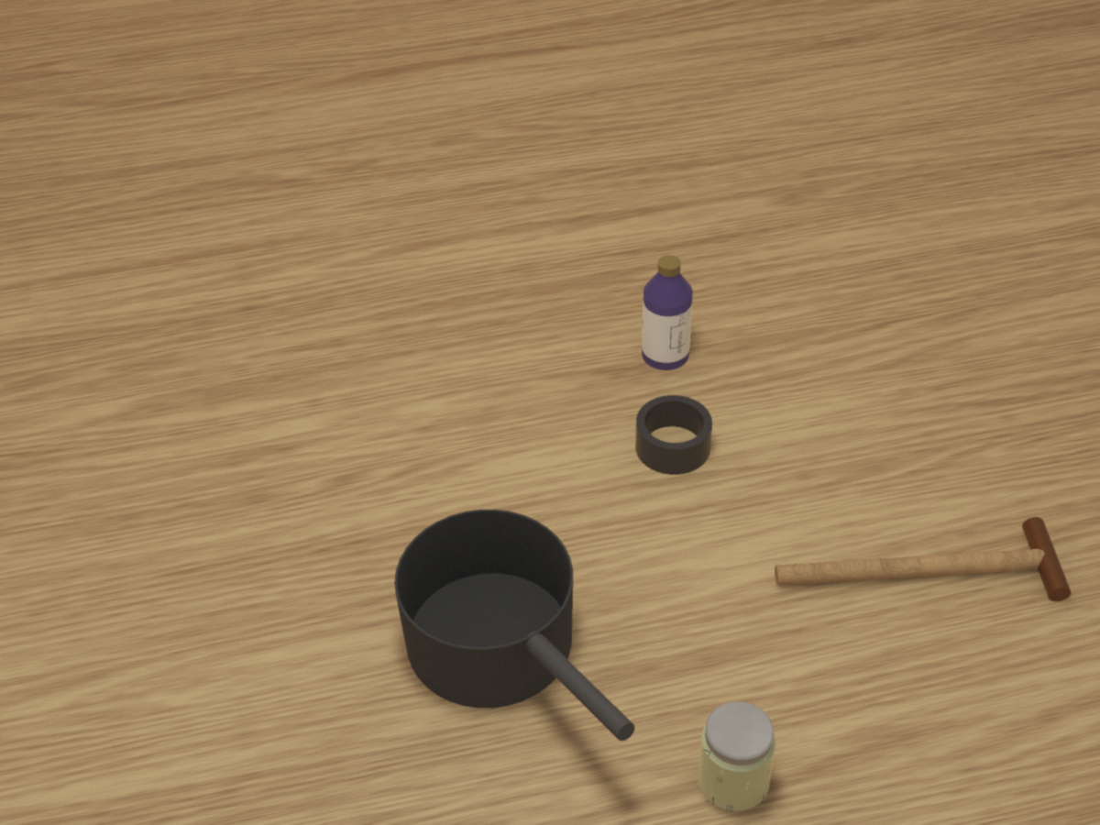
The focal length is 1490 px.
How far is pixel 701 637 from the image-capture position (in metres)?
1.743

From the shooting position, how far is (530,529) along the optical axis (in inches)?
68.37

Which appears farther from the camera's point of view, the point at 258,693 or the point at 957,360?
the point at 957,360

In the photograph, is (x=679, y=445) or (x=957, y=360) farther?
(x=957, y=360)

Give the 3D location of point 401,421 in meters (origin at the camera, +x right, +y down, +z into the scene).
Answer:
(-0.200, 0.012, 2.007)

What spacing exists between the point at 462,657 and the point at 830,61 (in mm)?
1452

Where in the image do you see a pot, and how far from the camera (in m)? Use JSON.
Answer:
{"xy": [493, 604], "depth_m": 1.779}

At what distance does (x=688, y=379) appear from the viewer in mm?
2051

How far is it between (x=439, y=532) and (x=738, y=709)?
1.343ft

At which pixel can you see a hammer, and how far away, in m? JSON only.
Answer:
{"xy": [942, 565], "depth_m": 1.782}

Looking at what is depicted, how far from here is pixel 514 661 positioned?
1624mm

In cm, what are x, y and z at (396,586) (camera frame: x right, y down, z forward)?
(-17.1, 19.3, 166.0)

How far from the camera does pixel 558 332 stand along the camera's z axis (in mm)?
2126

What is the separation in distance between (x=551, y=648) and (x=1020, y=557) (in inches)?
23.57

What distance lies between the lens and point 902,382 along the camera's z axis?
2.037 metres

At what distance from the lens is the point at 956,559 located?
5.853ft

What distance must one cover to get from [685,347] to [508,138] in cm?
60.9

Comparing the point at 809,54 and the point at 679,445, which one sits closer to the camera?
the point at 679,445

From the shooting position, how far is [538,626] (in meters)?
1.754
